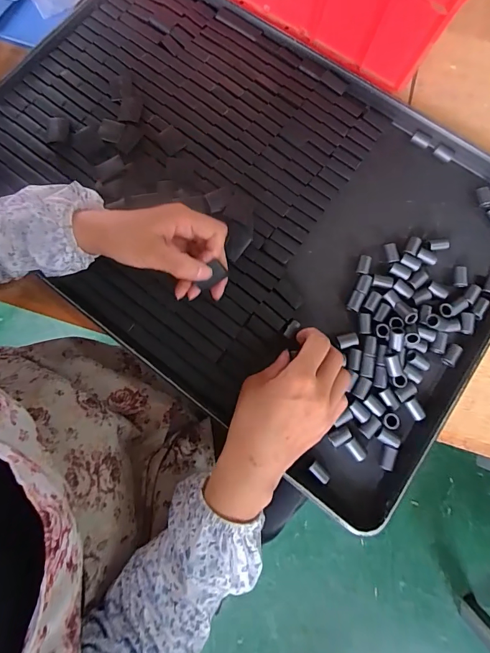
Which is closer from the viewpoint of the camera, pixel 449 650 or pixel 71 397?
pixel 71 397

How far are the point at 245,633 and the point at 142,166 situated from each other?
118.1cm

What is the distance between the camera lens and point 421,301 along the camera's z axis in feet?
1.313

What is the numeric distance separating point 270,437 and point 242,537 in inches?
3.08

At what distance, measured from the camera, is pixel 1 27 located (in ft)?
1.348

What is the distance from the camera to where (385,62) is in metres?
0.397

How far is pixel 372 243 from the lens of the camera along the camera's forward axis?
0.409 meters

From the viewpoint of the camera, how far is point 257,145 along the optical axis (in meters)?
0.406

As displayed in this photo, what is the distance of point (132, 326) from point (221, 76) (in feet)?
1.010

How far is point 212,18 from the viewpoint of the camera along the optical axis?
0.419m

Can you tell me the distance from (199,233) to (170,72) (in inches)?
9.53

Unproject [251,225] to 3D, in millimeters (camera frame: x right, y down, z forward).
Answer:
(6, -109, 391)

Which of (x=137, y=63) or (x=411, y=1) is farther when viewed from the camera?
(x=137, y=63)

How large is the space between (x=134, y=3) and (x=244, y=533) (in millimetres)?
589

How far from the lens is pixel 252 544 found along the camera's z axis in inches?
13.53

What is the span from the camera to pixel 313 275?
39.9 cm

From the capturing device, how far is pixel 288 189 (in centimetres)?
40.3

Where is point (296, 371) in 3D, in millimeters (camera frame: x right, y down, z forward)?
(42, 32, 333)

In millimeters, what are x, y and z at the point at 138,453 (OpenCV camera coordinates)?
(-119, 133, 462)

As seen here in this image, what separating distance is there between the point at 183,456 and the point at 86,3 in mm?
563

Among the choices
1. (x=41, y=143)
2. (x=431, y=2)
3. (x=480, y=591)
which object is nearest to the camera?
(x=431, y=2)

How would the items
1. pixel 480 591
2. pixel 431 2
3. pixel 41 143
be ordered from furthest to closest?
pixel 480 591 > pixel 41 143 > pixel 431 2
